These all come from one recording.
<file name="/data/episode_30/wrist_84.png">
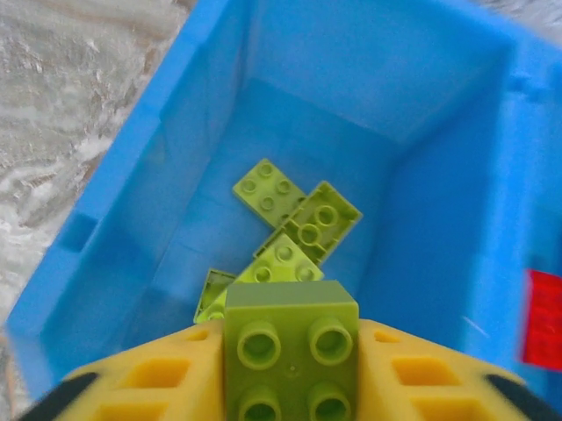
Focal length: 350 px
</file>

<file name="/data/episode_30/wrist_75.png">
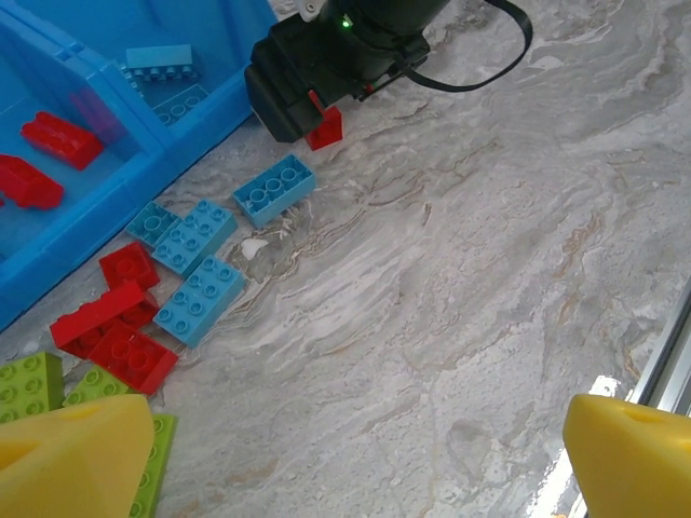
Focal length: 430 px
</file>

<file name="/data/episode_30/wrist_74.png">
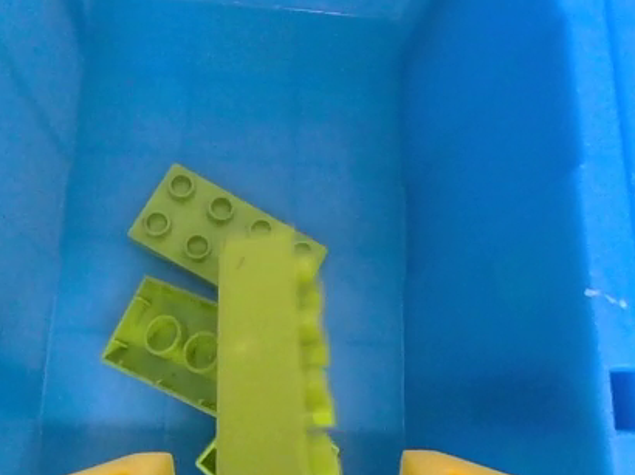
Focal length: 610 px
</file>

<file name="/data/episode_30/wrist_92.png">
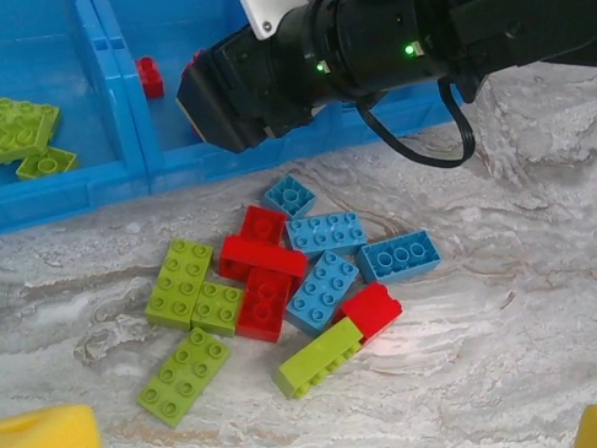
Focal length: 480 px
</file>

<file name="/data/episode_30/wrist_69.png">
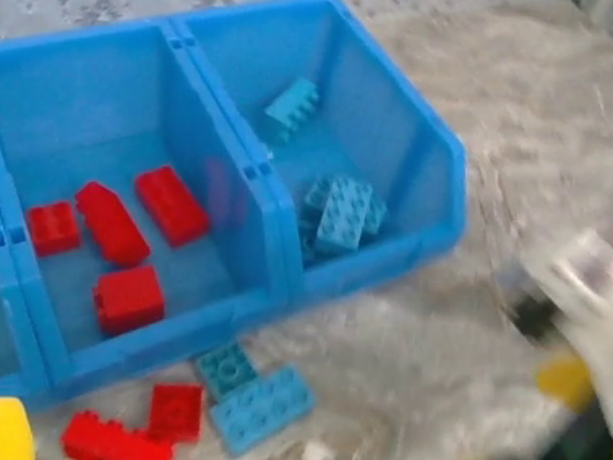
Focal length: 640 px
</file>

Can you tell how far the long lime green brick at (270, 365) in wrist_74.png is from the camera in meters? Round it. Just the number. 0.16
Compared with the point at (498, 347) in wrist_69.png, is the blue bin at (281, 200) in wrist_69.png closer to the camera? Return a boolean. true
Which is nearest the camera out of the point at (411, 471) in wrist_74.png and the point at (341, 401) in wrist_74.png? point at (411, 471) in wrist_74.png
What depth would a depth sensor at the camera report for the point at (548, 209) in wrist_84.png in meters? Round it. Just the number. 0.28
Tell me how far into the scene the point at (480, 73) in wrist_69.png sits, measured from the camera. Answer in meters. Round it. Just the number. 0.71
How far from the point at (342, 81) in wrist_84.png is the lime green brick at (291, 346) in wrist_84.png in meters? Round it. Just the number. 0.20
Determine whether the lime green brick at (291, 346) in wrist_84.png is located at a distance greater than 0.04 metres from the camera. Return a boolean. true
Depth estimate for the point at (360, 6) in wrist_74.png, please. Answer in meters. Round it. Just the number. 0.25
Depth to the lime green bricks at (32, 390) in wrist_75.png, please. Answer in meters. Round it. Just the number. 0.28
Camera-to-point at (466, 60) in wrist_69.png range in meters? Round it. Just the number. 0.71
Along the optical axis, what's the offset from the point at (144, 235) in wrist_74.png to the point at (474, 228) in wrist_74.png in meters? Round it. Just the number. -0.03
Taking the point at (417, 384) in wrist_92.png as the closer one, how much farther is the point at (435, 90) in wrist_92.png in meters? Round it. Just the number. 0.10
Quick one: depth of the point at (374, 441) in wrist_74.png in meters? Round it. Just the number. 0.21
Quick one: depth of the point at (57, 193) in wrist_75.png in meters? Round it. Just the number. 0.36
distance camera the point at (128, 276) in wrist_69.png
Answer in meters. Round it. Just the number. 0.44
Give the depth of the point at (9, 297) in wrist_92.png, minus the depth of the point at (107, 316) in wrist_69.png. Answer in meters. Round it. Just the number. -0.07
